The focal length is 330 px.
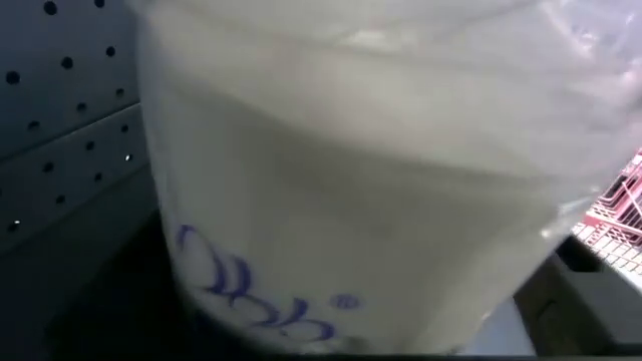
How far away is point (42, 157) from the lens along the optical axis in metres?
0.17

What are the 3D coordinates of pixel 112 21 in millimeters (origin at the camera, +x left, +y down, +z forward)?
(114, -92, 178)

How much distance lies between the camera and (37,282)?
6.34 inches

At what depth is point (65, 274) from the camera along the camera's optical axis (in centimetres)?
16.7

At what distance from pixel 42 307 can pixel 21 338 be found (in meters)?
0.01

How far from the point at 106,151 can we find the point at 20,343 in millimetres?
107

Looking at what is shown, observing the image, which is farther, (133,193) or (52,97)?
(133,193)

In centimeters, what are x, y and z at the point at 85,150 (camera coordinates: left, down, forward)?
(13.6, -2.1, 18.7)

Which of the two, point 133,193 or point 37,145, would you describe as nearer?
point 37,145

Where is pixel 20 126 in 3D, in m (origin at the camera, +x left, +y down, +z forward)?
(0.142, -0.029, 0.153)

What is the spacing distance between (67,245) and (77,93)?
8.2cm

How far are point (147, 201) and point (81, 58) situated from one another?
8.9cm

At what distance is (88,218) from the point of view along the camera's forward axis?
0.633ft

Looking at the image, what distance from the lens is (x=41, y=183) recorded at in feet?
0.56

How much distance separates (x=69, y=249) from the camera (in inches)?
6.97

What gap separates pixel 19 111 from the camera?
15.0 cm

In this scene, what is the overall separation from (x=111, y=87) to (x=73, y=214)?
78 millimetres

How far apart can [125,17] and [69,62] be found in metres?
0.04

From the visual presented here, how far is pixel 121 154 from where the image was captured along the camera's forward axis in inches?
8.34

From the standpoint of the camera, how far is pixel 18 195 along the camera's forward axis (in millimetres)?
163
